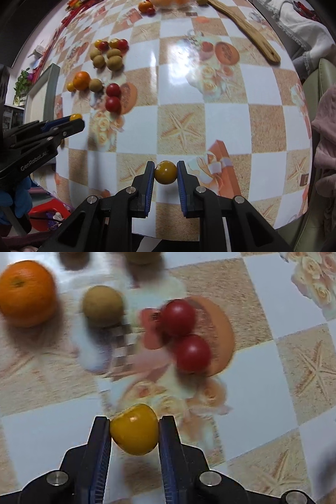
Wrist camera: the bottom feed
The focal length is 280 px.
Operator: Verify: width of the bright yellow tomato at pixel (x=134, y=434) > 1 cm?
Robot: yes
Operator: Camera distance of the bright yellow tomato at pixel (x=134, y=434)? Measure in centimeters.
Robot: approx. 11.7 cm
